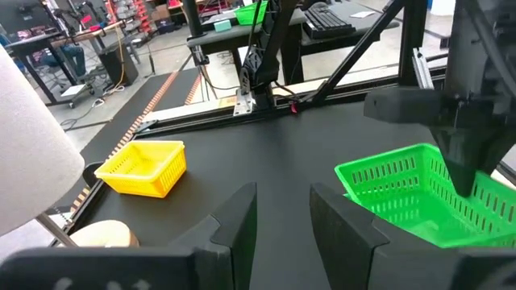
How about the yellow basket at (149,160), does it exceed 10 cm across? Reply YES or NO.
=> YES.
